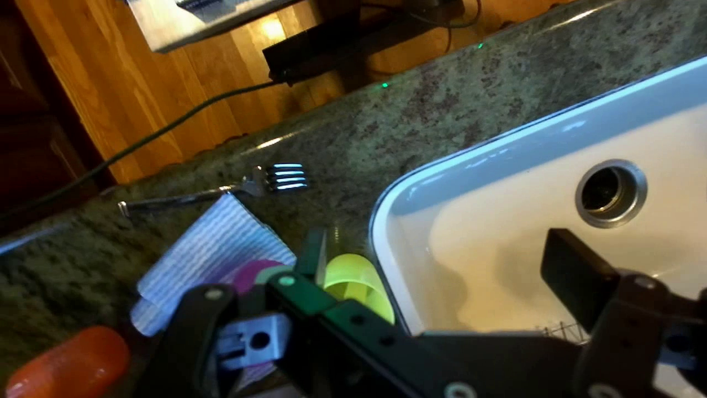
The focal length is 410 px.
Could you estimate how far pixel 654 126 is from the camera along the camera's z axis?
623 mm

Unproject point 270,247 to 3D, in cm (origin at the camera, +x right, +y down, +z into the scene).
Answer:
(-8.7, 4.8, 41.2)

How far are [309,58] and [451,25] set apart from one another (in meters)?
0.437

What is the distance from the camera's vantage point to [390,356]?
0.262 feet

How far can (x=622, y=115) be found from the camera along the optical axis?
2.023ft

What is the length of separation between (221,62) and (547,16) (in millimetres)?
1118

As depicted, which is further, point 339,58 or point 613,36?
point 339,58

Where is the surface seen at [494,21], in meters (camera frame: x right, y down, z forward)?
(0.416, -0.539, 1.221)

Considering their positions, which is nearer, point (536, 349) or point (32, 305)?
point (536, 349)

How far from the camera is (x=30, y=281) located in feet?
1.418

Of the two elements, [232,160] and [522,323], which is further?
[522,323]

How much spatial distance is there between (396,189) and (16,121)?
1162 millimetres

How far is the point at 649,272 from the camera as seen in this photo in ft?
2.244

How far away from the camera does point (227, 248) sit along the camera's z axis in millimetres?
397

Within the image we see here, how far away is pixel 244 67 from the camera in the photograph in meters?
1.278

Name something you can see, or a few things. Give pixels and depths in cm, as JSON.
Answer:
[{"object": "white sink", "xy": [387, 232], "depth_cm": 46.5}]

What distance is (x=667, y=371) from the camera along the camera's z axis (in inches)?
21.69

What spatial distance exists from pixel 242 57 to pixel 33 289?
0.999m
